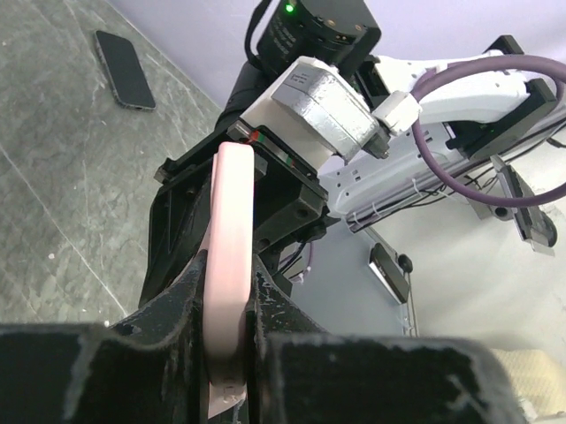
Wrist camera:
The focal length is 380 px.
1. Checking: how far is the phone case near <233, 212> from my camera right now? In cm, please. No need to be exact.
11cm
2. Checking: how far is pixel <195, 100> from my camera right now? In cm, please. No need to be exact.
73cm
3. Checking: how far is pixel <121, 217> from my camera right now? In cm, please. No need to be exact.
48cm
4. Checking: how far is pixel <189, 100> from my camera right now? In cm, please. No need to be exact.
72cm
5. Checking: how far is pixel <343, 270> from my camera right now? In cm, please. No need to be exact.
86cm
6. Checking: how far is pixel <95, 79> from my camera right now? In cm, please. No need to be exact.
56cm
